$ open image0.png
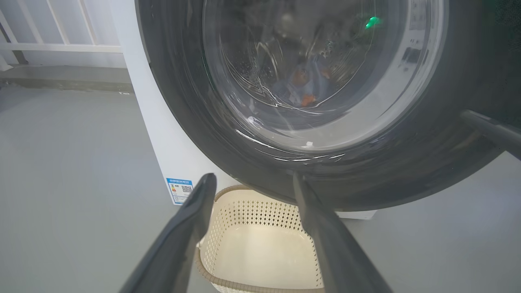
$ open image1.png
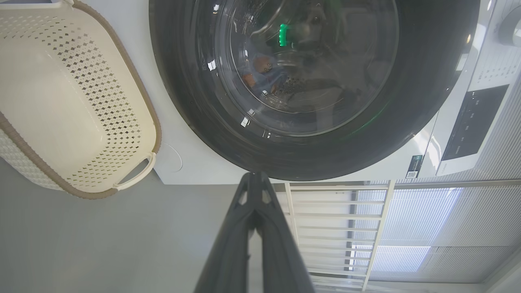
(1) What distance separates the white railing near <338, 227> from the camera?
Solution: ~164.3 cm
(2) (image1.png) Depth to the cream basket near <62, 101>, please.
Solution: ~36.5 cm
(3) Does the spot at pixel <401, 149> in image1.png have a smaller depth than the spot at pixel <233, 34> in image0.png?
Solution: No
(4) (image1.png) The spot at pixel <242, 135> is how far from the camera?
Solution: ~39.0 cm
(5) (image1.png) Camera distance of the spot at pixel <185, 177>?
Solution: ~54.1 cm
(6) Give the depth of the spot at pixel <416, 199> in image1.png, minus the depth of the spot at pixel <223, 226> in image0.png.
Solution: 88.5 cm
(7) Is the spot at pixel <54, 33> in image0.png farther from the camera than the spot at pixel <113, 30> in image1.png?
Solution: Yes
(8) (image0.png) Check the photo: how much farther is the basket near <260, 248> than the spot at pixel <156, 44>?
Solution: ~22.6 cm
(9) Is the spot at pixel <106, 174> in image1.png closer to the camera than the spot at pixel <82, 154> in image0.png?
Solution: Yes
